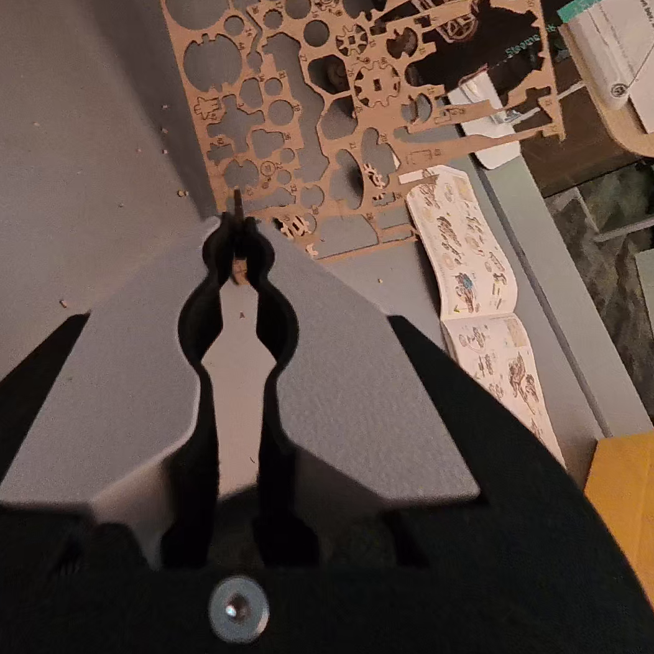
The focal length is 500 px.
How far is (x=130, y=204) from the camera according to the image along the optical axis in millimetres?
224

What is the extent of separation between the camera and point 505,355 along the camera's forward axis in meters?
0.480

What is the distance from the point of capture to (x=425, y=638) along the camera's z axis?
55 millimetres

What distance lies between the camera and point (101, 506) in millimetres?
63

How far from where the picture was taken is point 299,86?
33.6 cm

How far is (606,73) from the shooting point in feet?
1.530

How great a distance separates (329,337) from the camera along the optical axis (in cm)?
9.2

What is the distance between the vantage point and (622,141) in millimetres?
500

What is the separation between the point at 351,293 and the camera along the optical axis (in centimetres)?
10.3
